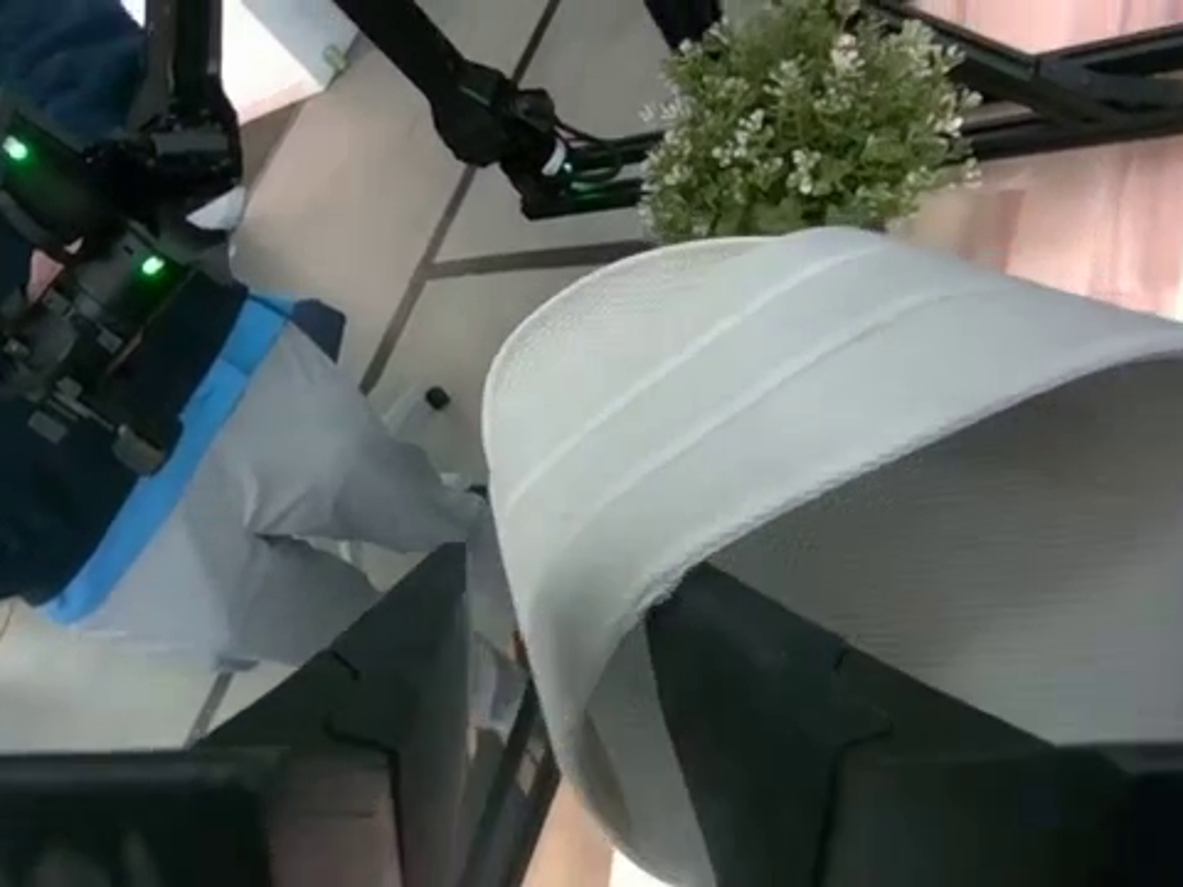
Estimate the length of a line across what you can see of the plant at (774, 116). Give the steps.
Real span ≈ 17.9 cm
Endpoints: (665, 125), (979, 102)
Span in pixels = √((979 - 665)² + (125 - 102)²) = 315 px
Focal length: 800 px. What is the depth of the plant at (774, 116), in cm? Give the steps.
Distance from the camera = focal length · real span / span in pixels = 800 · 17.9 / 315 = 45.5 cm
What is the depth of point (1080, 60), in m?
0.523
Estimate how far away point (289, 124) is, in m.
4.169
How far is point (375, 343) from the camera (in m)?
2.643
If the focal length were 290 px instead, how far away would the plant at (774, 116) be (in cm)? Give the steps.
Distance from the camera = focal length · real span / span in pixels = 290 · 17.9 / 315 = 16.5 cm
